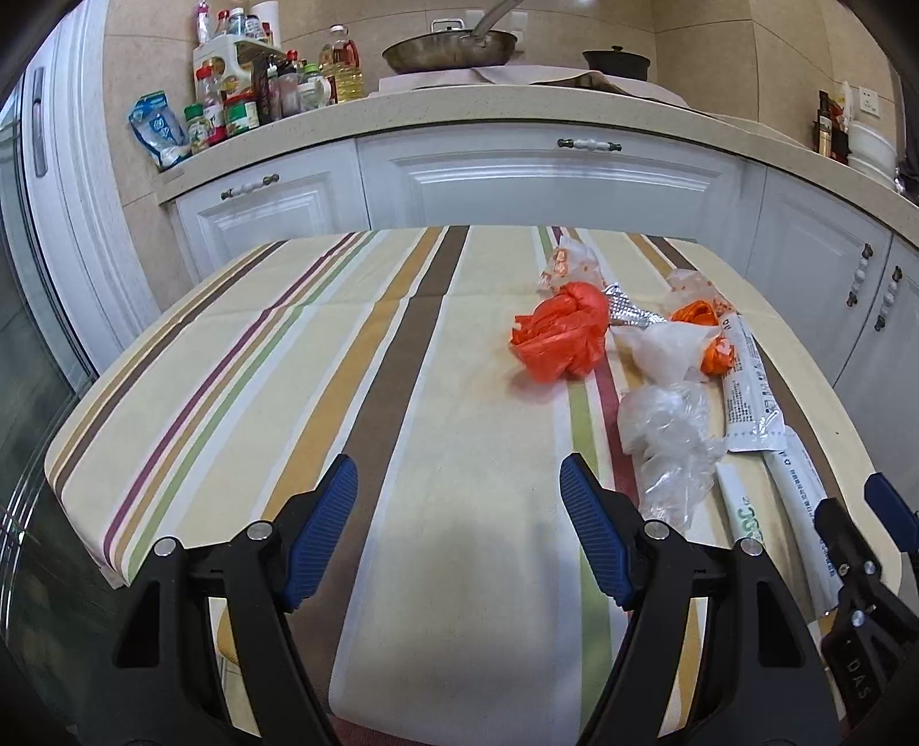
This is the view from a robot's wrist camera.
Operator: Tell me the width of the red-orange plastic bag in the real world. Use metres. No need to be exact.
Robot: 0.05
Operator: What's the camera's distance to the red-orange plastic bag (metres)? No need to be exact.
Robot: 0.19
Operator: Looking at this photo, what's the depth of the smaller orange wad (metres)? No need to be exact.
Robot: 0.21
